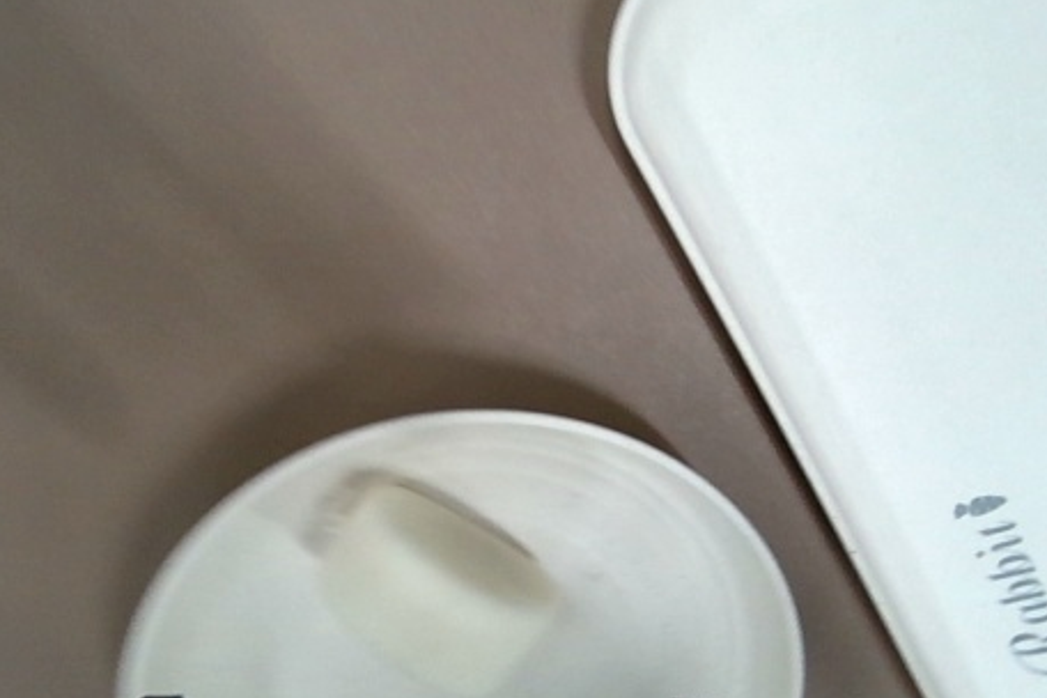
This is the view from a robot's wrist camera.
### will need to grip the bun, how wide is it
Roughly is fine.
7 centimeters

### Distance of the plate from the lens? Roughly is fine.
28 centimeters

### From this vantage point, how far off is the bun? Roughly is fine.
26 centimeters

